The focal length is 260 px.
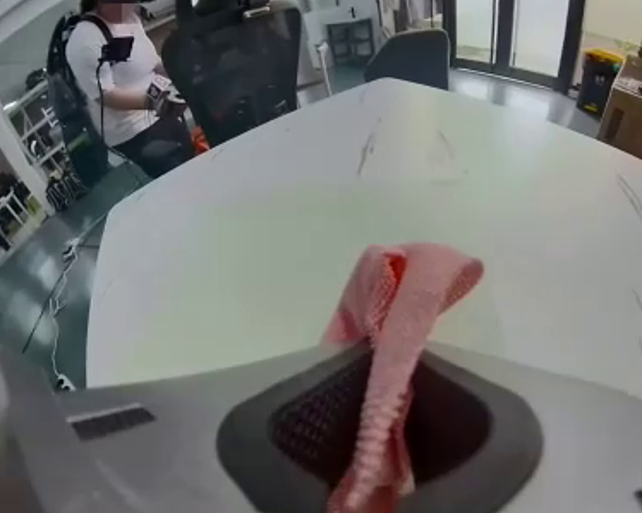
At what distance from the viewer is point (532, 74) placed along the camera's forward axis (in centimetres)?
180.4

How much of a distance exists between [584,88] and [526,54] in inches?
34.75

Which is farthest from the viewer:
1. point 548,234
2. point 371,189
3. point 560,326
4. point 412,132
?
point 412,132

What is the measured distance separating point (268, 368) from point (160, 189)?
16.25 inches

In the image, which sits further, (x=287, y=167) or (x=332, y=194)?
(x=287, y=167)

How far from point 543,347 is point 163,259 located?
402 millimetres

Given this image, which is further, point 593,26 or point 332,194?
point 593,26

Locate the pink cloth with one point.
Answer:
[390,364]

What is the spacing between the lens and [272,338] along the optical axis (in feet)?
0.720

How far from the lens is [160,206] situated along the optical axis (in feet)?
1.361

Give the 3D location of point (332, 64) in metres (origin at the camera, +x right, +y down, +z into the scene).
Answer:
(0.043, -3.319, 3.811)

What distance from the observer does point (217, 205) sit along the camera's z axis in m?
0.366

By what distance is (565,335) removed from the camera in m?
0.136

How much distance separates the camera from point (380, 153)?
337 mm

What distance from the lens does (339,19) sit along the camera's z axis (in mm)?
3245

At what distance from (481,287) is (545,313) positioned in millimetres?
54

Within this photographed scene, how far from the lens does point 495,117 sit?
323mm

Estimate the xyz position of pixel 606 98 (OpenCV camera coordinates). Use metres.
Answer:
(2.443, -1.318, 1.114)
